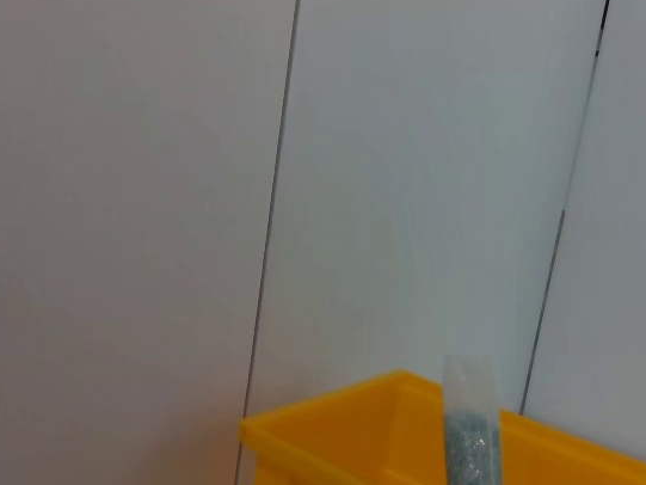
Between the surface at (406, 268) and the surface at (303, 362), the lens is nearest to the surface at (303, 362).
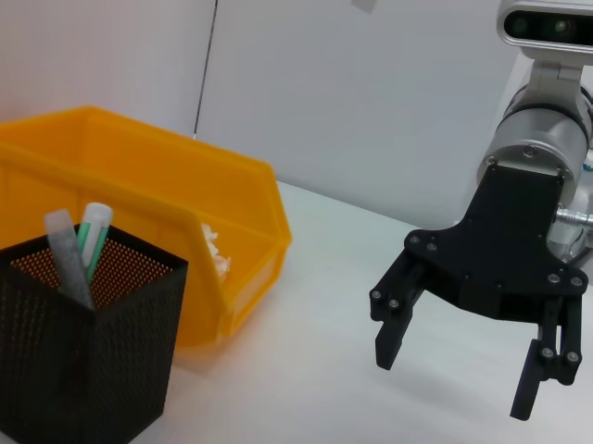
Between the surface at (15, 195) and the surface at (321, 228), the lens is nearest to the surface at (15, 195).
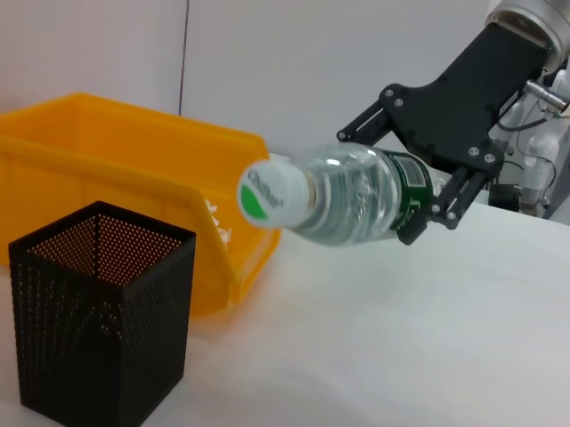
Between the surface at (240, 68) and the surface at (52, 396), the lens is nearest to the surface at (52, 396).
